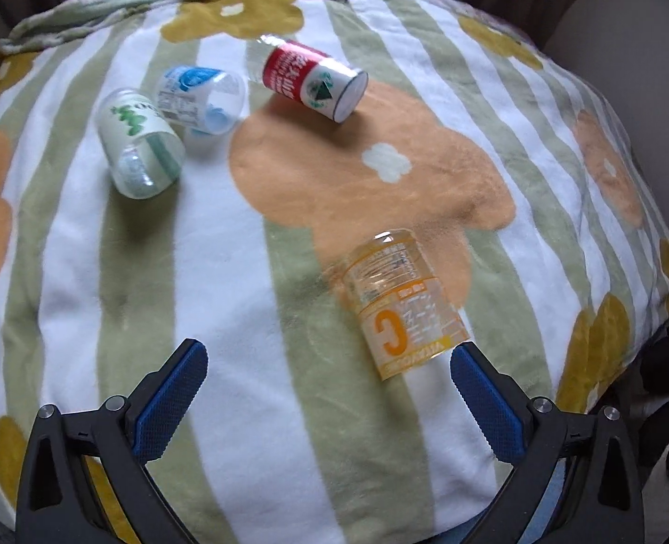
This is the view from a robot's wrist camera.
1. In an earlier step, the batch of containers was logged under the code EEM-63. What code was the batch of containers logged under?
The batch of containers was logged under the code EEM-63.
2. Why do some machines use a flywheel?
A flywheel stores rotational energy, which helps keep a machine's speed steady.
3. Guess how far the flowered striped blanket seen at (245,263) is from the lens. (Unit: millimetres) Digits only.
210
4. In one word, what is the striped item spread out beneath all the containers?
Blanket
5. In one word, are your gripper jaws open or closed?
Open
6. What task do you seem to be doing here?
Picking up plastic containers
